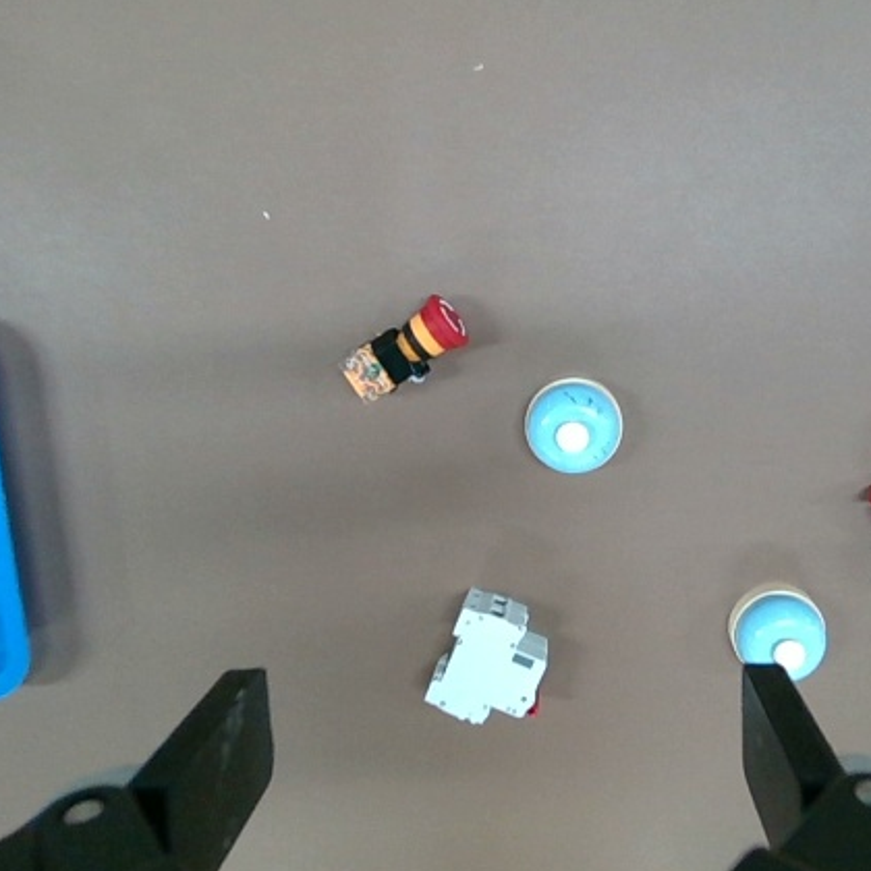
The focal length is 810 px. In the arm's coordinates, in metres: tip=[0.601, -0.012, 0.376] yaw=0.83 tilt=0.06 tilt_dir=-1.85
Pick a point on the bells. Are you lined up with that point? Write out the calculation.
Bells: at (573, 424)
Spot straight below the gripper: (562, 407)
Offset right in the image ≈ 0.007 m
Offset up in the image ≈ -0.010 m
Image right, in the arm's axes = (cos(yaw), sin(yaw)) = (cos(0.83), sin(0.83)) = (0.675, 0.738)
Image up, in the arm's axes = (-sin(yaw), cos(yaw)) = (-0.738, 0.675)
Move = offset right × image right + offset up × image up = 0.007 × (0.675, 0.738) + (-0.010) × (-0.738, 0.675) = (0.012, -0.002) m
Goal = tip + move = (0.601, -0.012) + (0.012, -0.002) = (0.613, -0.014) m
Length of the move = √(0.012² + (-0.002)²) = 0.012 m
Lined up (within 0.02 m)? 0.012 < 0.02, so yes
